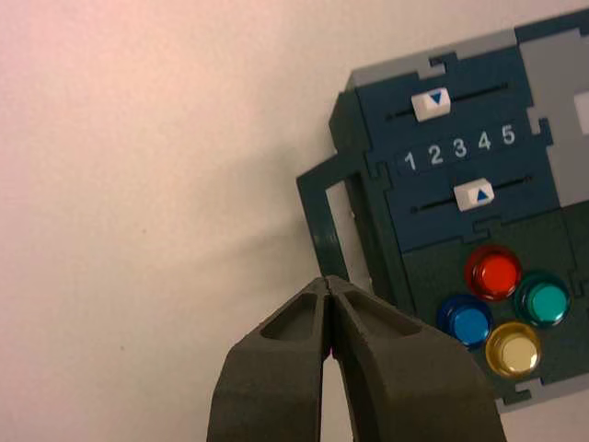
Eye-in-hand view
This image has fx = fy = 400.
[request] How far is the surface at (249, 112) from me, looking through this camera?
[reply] ~32.0 centimeters
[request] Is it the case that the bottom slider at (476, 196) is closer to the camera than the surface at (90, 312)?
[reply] yes
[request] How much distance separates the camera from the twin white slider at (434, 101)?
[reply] ~21.6 centimeters
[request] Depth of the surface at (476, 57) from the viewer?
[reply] ~23.1 centimeters
